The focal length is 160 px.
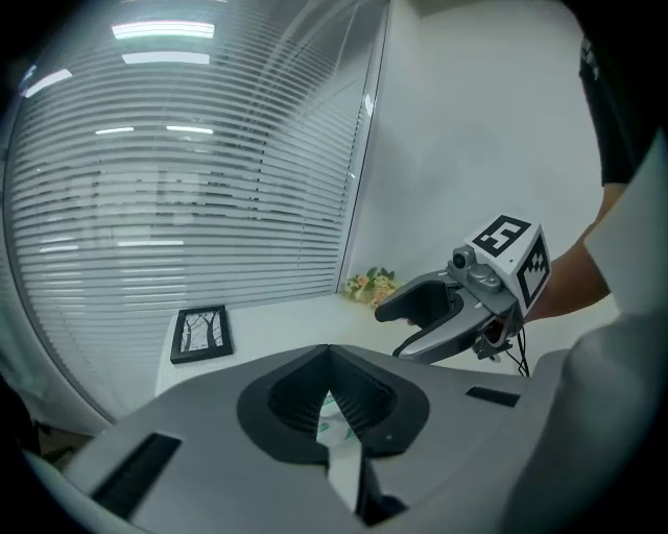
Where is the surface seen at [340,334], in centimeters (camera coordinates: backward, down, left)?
(-37.8, 17.0, -1.9)

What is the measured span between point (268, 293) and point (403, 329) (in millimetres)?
417

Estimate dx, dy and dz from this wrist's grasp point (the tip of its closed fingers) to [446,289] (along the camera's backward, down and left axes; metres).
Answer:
(-0.057, -0.026, -0.130)

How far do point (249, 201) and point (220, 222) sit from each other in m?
0.088

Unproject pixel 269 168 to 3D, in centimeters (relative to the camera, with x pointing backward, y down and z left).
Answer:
(-34.5, -25.1, 16.0)

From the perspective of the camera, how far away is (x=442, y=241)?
1.356 feet

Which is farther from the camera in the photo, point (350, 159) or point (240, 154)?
point (350, 159)

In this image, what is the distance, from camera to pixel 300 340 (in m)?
0.336

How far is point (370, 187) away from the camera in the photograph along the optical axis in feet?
1.718

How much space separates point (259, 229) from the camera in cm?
38.9

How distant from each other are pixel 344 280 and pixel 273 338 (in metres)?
0.351

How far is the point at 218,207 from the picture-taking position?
312 millimetres

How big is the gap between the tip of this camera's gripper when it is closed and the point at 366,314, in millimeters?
400

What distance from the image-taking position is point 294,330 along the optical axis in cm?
36.7

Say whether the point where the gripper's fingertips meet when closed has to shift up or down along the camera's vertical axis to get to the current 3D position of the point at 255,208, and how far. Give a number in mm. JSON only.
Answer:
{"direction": "up", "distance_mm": 205}

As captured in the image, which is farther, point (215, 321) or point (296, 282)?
point (296, 282)

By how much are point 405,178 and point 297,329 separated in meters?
0.566

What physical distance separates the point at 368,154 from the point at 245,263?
1.742 feet

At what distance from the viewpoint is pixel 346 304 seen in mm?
530

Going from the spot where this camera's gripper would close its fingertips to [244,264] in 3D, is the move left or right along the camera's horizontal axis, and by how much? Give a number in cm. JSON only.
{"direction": "left", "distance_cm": 24.8}

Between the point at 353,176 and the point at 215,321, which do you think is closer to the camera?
the point at 215,321

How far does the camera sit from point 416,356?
11.6 centimetres

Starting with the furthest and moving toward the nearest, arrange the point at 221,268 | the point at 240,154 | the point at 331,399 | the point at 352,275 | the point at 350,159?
the point at 352,275
the point at 350,159
the point at 221,268
the point at 240,154
the point at 331,399

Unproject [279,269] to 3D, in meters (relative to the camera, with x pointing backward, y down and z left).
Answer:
(-0.458, 0.007, 0.162)

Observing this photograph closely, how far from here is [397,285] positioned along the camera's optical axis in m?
0.518

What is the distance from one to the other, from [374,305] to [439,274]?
0.365 meters

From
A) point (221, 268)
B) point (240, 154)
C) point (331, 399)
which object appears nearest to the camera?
point (331, 399)
